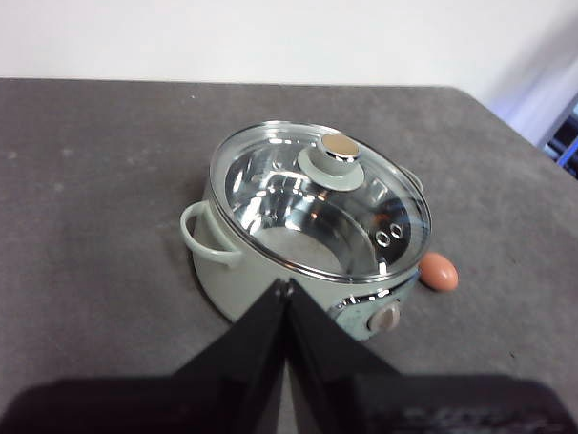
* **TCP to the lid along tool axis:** 402 millimetres
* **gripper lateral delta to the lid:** 33 millimetres to the right
